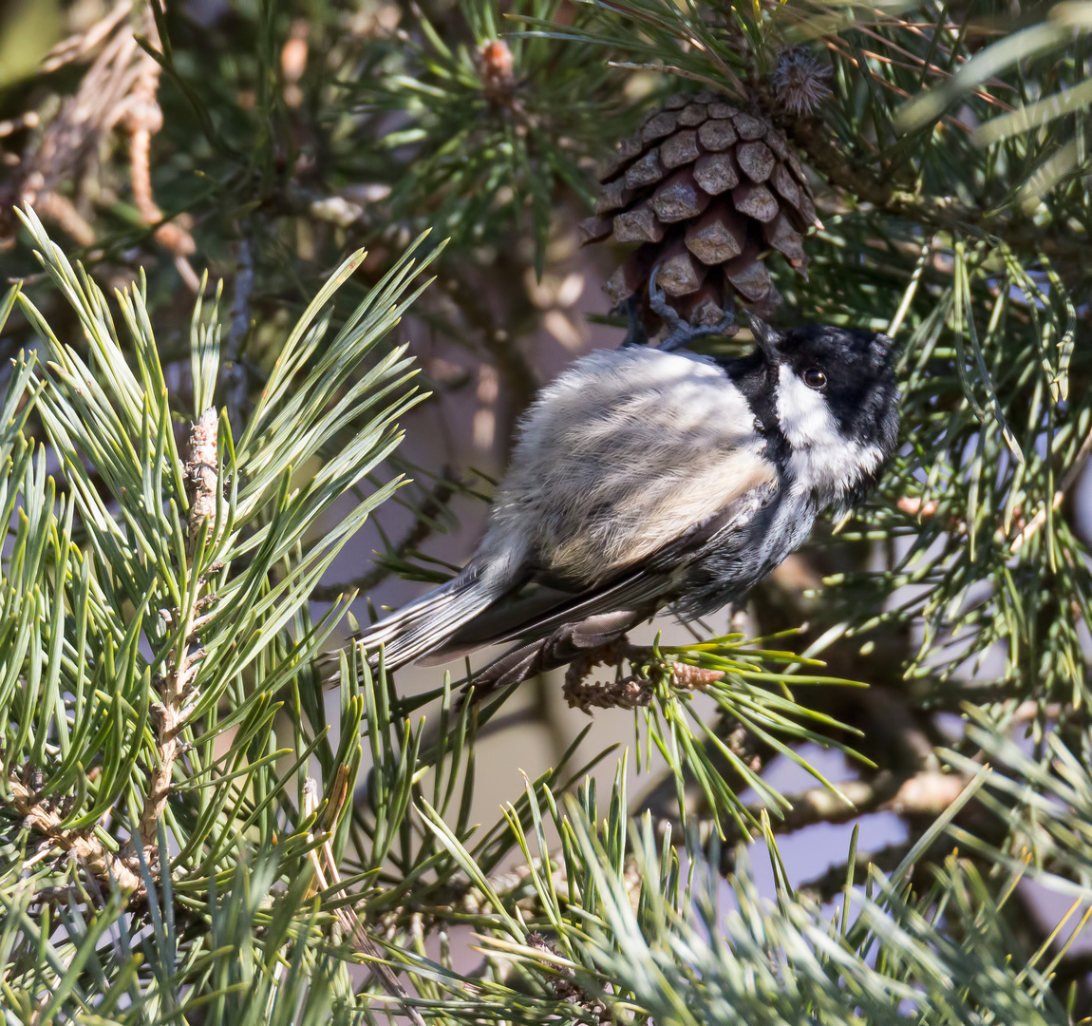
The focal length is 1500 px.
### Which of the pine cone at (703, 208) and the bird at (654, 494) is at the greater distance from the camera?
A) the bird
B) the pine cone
A

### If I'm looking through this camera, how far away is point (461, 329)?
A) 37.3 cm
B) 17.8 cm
A

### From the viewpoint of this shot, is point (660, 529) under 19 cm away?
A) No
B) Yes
A

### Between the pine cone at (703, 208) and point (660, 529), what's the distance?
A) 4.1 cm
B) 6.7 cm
B

